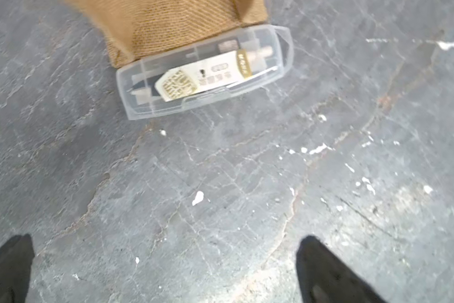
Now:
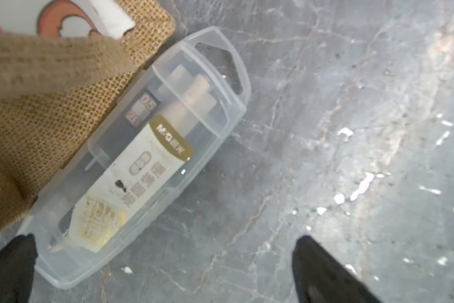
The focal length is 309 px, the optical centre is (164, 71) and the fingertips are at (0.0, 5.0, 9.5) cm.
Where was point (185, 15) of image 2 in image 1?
[273, 18]
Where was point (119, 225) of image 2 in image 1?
[190, 92]
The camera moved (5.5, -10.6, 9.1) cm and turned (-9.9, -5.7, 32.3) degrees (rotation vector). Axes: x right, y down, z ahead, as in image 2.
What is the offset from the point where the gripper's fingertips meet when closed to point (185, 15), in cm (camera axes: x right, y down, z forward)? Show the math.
Same point in image 1: (273, 18)
Lens distortion: small
Without the rotation = (273, 18) rotated by (9.9, 5.7, -32.3) degrees = (249, -105)
Parallax in y = -105 - 15 = -120 px
Pixels from centre = -105 - 71 = -176 px
Depth = (focal length · move down - pixels from centre · move ahead) / parallax = (309 · (-10.6) - (-176) · 9.1) / (-120) = (-3275.4 - (-1601.6)) / (-120) = -1673.8 / (-120) = 13.9 cm
Right of the camera ≈ 0.9 cm
Down from the camera ≈ -2.3 cm
From the fingertips = (right, down, depth) - fingertips = (0.9, -2.3, 13.9) - (0.0, 5.0, 9.5) = (0.9, -7.3, 4.4) cm
Is that point where the fingertips would close? no
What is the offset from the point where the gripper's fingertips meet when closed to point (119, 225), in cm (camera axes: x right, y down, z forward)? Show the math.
Same point in image 1: (190, 92)
Lens distortion: small
Without the rotation = (190, 92) rotated by (9.9, 5.7, -32.3) degrees = (213, 15)
Parallax in y = 15 - 225 = -210 px
Pixels from centre = 15 - 71 = -56 px
Depth = (focal length · move down - pixels from centre · move ahead) / parallax = (309 · (-10.6) - (-56) · 9.1) / (-210) = (-3275.4 - (-509.6)) / (-210) = -2765.8 / (-210) = 13.2 cm
Right of the camera ≈ -1.9 cm
Down from the camera ≈ 6.2 cm
From the fingertips = (right, down, depth) - fingertips = (-1.9, 6.2, 13.2) - (0.0, 5.0, 9.5) = (-1.9, 1.2, 3.7) cm
Is that point where the fingertips would close? no
